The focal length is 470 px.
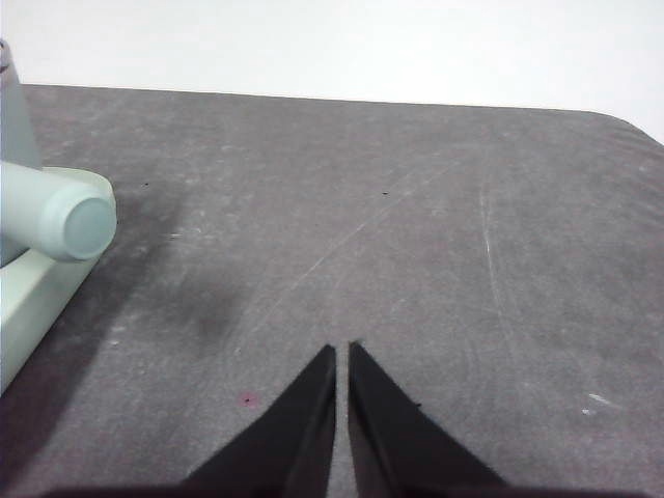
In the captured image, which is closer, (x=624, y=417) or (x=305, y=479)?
(x=305, y=479)

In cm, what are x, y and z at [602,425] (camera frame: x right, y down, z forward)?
(13.8, 9.4, 24.9)

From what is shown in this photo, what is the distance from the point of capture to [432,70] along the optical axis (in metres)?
0.66

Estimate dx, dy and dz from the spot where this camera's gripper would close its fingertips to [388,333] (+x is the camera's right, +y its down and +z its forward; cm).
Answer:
(2.9, 2.4, 17.1)

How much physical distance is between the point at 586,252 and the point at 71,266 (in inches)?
14.68

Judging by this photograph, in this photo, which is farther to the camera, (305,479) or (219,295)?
(219,295)

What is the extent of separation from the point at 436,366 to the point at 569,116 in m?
0.56

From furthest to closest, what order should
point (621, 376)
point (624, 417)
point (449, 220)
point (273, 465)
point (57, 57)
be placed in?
1. point (57, 57)
2. point (449, 220)
3. point (621, 376)
4. point (624, 417)
5. point (273, 465)

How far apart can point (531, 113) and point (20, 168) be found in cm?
66.7

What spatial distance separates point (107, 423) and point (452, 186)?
0.36 meters

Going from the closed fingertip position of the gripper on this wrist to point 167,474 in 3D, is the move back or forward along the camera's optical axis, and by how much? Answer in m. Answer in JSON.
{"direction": "forward", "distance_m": 0.089}

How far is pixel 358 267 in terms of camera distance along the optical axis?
0.35 meters

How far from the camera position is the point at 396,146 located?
1.800 ft

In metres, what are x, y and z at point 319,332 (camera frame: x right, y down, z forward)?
(-0.013, 0.053, 0.291)

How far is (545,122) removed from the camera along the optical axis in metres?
0.66

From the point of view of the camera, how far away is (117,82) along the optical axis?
663 mm

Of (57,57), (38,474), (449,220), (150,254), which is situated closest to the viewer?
(38,474)

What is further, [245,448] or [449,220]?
[449,220]

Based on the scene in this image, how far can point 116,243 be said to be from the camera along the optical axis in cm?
35.4

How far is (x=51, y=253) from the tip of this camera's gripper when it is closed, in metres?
0.12

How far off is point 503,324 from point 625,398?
0.08 meters

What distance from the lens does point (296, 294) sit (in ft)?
1.05

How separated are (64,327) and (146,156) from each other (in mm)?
249

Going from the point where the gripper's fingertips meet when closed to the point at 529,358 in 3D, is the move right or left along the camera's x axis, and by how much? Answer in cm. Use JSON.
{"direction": "right", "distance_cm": 11.4}

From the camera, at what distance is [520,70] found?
665 millimetres

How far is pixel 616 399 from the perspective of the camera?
0.26 metres

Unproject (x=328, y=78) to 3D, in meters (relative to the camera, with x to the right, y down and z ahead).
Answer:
(-0.017, -0.241, 0.667)
